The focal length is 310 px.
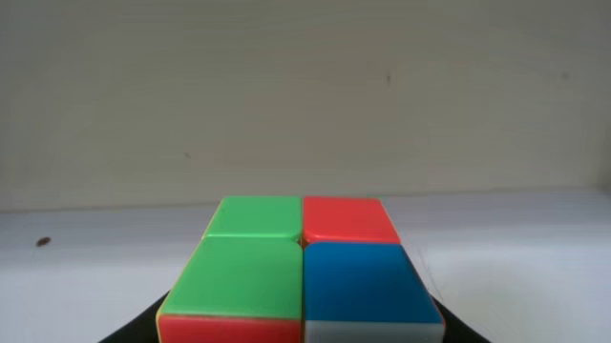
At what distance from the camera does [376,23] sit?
0.643 ft

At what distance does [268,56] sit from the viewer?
202 millimetres

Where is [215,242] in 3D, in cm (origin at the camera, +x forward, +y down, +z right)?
(8.8, 1.9, -2.5)

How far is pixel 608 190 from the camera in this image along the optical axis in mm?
266

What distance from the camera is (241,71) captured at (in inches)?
8.08

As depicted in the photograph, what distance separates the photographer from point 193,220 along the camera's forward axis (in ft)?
0.798

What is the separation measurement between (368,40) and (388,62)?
0.79 inches

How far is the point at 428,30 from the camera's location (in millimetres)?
199

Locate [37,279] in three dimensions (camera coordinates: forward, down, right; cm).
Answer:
(19.5, 6.6, -16.7)

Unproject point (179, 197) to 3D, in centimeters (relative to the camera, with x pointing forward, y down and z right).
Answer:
(25.1, 1.9, -10.0)

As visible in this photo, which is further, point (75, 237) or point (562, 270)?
point (75, 237)

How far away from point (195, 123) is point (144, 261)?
0.100 m

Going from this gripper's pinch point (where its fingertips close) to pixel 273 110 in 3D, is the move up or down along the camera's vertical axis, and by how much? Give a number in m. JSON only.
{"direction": "up", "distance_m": 0.076}

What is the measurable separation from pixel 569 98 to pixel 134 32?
0.302 m

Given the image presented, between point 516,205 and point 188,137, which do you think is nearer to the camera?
point 188,137

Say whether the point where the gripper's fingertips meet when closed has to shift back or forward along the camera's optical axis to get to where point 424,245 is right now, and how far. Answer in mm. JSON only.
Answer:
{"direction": "forward", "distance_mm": 115}

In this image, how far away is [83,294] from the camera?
0.184 m

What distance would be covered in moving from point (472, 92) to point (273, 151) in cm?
14.9

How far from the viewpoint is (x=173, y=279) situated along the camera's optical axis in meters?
0.193

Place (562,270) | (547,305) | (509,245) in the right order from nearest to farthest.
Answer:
(547,305) < (562,270) < (509,245)

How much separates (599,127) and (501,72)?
10.0cm

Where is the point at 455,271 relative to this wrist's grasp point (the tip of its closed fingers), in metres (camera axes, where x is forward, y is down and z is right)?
(0.094, 0.030, 0.094)

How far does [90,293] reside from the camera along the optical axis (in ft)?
0.606

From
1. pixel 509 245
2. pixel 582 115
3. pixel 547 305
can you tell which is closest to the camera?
pixel 547 305

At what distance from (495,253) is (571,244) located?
0.056 meters

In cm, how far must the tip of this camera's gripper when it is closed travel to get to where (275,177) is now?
15.1

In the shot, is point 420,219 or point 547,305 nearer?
point 547,305
